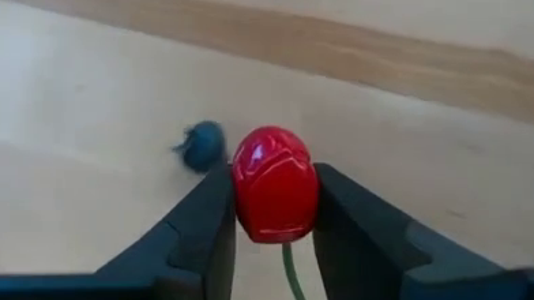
### Guess how far the red cherry at (271, 169) is from the lens. (in cm) Format: JSON
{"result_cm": 9.1}

### Could you tell me how long the red cherry at (271, 169) is in the real world (cm)? Format: JSON
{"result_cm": 2.5}

### How wide should I open the fingers to get around the red cherry at (271, 169) (cm)? Format: JSON
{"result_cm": 1.7}

